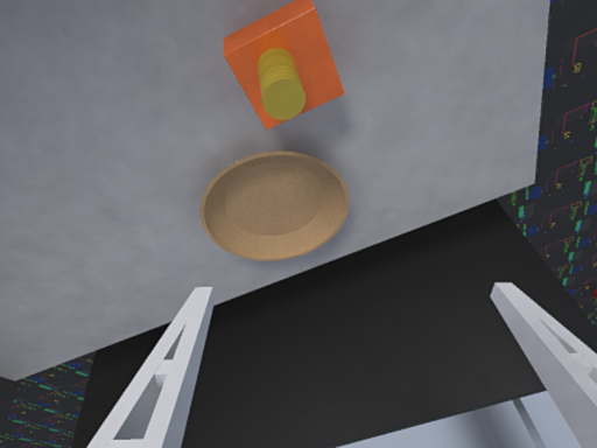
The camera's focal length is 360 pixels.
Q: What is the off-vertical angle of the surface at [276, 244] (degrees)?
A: approx. 54°
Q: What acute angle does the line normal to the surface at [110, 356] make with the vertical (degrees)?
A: approx. 90°
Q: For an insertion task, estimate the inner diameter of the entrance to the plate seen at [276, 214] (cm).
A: approx. 18 cm
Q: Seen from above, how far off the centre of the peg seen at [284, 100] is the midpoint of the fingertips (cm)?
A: approx. 5 cm
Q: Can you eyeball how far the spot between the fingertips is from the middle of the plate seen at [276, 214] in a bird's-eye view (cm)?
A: approx. 24 cm
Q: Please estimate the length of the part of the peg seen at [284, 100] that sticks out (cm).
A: approx. 6 cm
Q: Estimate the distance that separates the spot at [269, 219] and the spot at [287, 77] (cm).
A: approx. 26 cm
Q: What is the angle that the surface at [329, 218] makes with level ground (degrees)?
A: approx. 39°
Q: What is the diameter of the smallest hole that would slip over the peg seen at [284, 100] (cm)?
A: approx. 3 cm
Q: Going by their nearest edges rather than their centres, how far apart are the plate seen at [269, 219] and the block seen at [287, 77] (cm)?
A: approx. 4 cm
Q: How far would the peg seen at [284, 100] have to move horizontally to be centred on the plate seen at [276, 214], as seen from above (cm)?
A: approx. 19 cm
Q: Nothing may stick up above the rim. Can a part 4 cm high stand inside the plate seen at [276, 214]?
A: no
